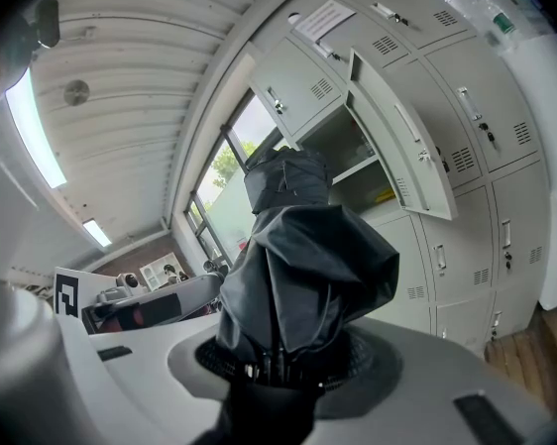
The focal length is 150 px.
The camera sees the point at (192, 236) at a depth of 339.4 cm.
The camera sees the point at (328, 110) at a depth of 46.1 cm.
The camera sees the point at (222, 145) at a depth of 194.3 cm.
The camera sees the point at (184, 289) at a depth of 10.7 cm.
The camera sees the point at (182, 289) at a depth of 10.6 cm.
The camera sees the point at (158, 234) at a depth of 338.9 cm.
